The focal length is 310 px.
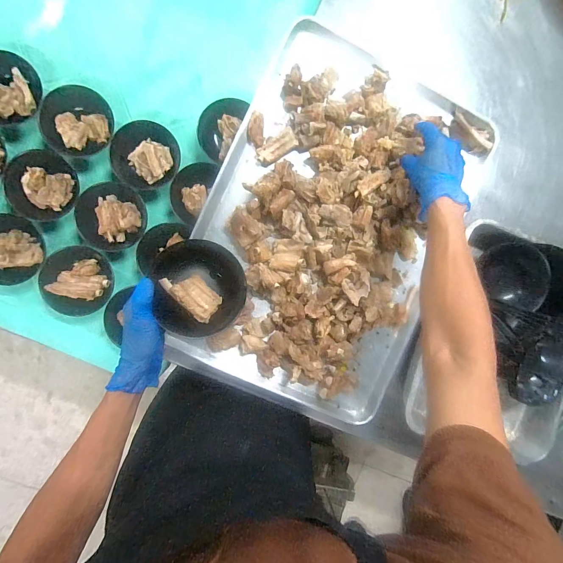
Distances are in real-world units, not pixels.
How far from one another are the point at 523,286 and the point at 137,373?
691 millimetres

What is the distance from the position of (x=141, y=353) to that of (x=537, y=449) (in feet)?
2.543

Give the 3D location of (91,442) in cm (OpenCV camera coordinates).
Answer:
(-23.1, 19.7, 38.3)

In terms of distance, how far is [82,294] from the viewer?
0.639 m

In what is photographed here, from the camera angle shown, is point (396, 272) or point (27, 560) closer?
point (27, 560)

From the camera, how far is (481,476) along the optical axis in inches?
9.91

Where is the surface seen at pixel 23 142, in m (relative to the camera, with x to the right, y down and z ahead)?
(-0.530, -0.285, 0.644)

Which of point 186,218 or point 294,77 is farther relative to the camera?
point 186,218

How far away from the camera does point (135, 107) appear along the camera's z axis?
0.687 m

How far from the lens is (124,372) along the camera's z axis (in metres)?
0.409

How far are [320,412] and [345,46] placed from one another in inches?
28.20

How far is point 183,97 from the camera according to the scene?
706 millimetres

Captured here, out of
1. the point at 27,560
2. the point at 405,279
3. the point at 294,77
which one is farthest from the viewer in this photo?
the point at 405,279

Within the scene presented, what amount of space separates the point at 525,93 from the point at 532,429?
2.277 ft

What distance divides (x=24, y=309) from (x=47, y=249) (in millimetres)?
140

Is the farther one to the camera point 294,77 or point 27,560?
point 294,77

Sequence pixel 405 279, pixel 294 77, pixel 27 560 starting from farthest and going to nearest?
pixel 405 279
pixel 294 77
pixel 27 560

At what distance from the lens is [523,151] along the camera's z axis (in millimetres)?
660

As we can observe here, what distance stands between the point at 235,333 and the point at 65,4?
2.624 feet

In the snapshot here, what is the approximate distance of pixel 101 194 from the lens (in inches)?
26.12

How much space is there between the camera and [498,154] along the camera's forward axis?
0.644 m

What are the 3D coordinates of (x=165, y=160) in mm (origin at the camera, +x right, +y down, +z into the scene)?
(-248, -257, 668)

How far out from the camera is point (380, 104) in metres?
0.588
